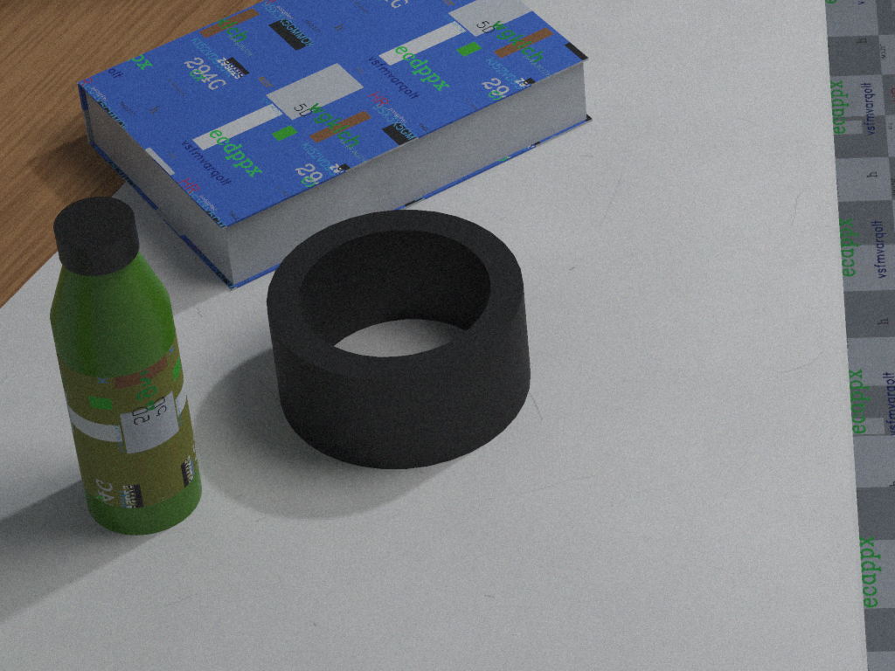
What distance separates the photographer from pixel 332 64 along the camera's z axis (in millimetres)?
1530

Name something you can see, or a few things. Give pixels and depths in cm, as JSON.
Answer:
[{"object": "bottle", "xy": [121, 373], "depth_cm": 131.6}]

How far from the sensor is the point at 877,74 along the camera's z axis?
2905 mm

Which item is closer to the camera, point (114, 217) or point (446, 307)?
point (114, 217)

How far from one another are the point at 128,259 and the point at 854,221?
153.6 cm

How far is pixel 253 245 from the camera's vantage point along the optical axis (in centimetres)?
147.1

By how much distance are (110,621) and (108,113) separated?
0.271 m

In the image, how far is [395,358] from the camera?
4.478 ft

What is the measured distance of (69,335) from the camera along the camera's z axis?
4.301ft

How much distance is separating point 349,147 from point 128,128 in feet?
0.319

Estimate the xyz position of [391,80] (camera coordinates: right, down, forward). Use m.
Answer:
(-0.024, -0.109, 1.518)

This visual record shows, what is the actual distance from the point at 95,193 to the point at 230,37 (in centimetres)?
9.2

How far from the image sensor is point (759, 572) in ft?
4.369

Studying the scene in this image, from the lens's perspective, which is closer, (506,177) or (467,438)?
(467,438)

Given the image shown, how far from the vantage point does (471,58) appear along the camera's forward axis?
1.526m

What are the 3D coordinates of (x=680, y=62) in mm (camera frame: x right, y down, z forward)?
(103, -121, 1569)

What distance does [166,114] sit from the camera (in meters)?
1.513

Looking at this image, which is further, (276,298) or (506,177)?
(506,177)
